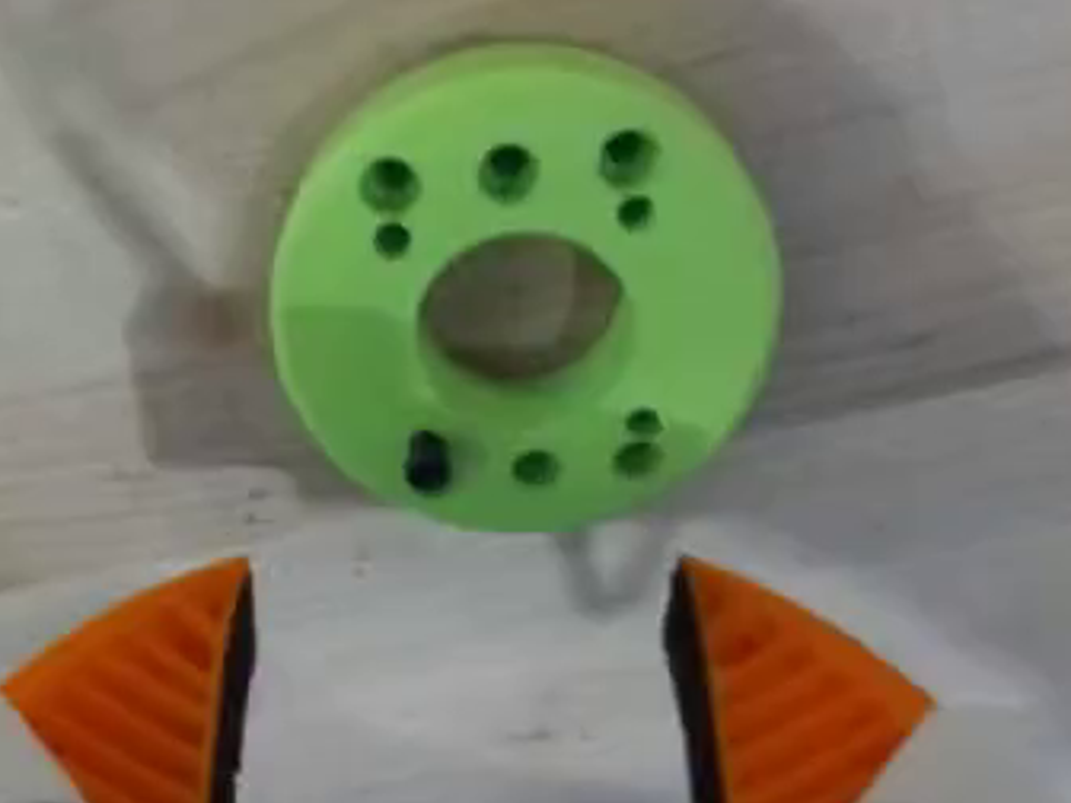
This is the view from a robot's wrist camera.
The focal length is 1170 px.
[INFO] the green disc at (x=530, y=141) physical width (centimeters): 8.6
[INFO] the green disc at (x=530, y=141) distance to camera (centimeters): 18.3
